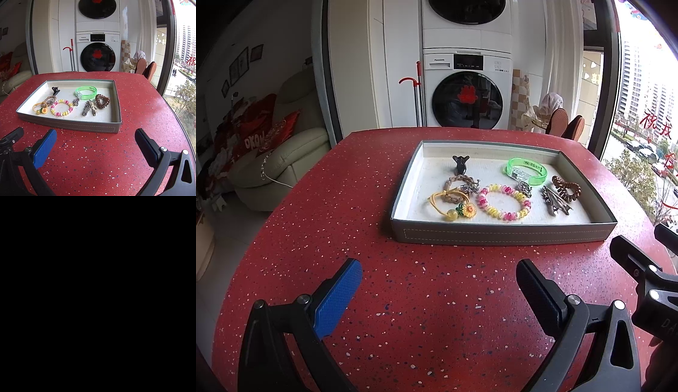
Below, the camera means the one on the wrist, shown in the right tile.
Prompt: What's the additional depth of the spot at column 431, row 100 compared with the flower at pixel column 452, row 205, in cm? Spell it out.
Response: eighty-nine centimetres

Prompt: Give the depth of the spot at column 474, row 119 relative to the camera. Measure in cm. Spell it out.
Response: one hundred twenty-one centimetres

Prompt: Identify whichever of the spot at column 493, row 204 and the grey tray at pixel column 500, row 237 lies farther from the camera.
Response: the spot at column 493, row 204

